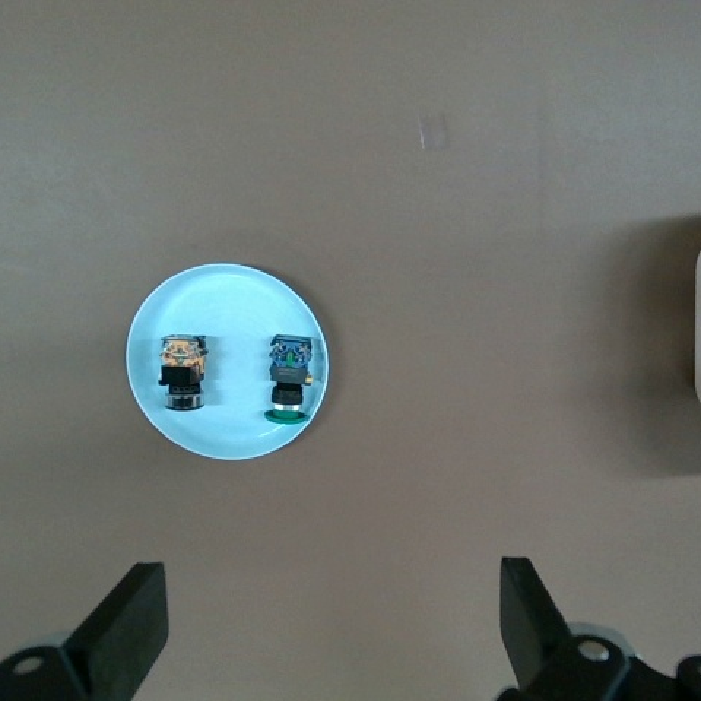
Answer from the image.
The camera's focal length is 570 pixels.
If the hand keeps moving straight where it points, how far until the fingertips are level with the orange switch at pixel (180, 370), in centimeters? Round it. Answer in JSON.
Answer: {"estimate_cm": 34}
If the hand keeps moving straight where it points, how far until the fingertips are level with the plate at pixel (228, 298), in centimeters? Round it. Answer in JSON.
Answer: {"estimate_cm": 36}
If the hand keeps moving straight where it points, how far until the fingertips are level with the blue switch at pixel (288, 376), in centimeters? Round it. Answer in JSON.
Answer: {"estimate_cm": 35}
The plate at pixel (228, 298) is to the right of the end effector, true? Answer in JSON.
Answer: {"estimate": false}
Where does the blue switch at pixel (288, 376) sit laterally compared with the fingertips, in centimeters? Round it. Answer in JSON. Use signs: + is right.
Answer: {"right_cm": -7}
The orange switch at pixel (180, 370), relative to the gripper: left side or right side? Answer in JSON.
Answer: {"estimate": "left"}
